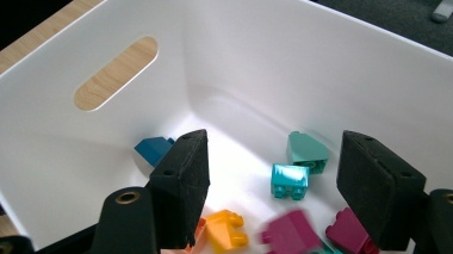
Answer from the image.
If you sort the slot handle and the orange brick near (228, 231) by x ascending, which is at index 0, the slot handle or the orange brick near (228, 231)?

The slot handle.

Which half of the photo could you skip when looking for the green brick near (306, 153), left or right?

Left.

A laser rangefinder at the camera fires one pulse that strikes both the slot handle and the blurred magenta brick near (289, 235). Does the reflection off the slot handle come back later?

Yes.

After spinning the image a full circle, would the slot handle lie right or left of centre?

Left.

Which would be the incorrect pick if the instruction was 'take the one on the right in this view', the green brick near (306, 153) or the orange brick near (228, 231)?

The orange brick.

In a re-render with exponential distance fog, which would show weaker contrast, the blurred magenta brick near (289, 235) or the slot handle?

The slot handle.

